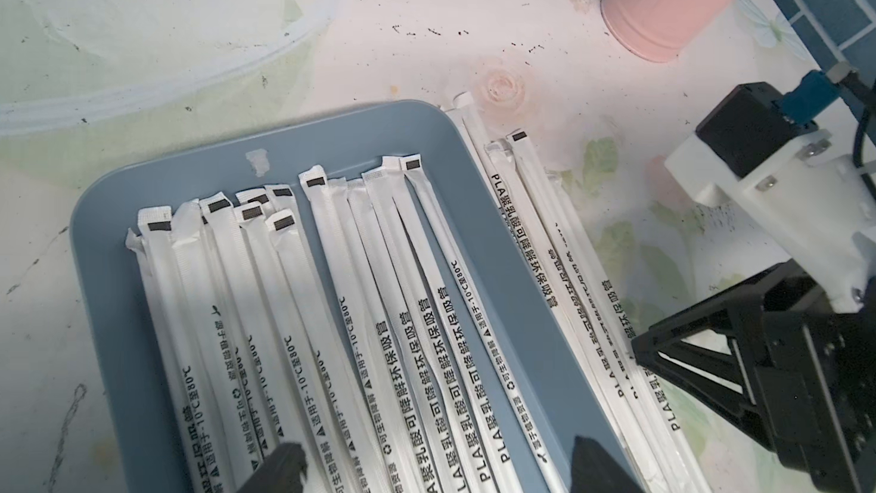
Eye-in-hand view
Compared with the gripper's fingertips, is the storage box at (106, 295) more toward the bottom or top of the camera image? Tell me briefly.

The storage box at (106, 295) is nearer the top of the camera image than the gripper's fingertips.

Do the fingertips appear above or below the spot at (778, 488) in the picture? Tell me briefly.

In the picture, the fingertips are above the spot at (778, 488).

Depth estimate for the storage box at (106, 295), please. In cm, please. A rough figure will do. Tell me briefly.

About 17 cm from the camera.

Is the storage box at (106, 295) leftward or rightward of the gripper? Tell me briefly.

Confirmed: left.

